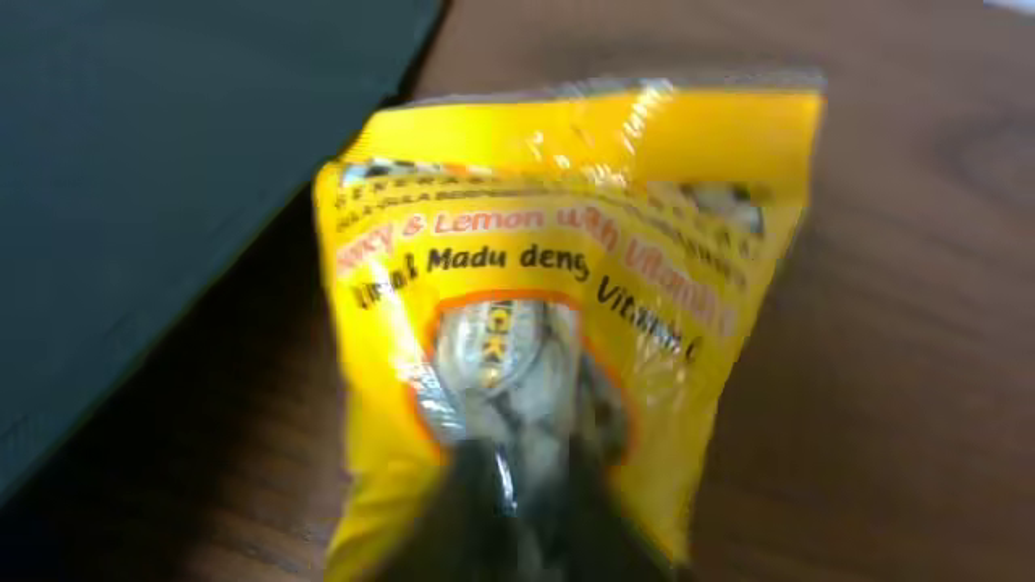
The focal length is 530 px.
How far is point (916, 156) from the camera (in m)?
0.167
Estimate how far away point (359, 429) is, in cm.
9.4
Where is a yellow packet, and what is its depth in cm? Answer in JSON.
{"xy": [558, 225], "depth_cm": 9.6}
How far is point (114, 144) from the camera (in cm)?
13.7
